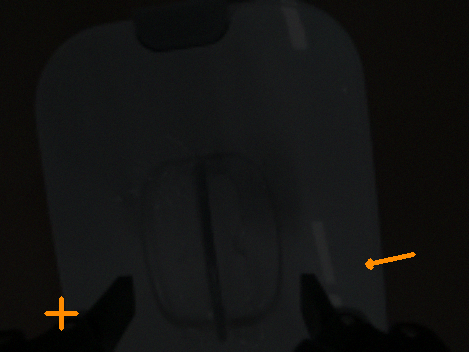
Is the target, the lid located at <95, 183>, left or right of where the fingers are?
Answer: left
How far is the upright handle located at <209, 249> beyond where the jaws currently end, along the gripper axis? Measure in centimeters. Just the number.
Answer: 4.1
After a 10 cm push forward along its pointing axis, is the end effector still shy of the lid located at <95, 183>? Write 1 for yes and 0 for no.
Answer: 0
